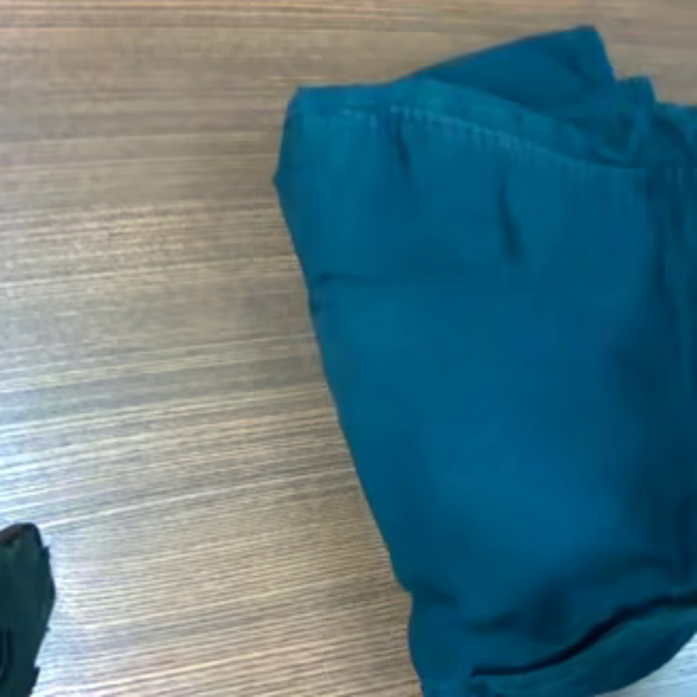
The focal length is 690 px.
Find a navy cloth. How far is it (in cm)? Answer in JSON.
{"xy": [595, 418], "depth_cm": 32.6}
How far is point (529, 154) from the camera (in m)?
0.334
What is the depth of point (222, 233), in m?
0.344
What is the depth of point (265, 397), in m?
0.326
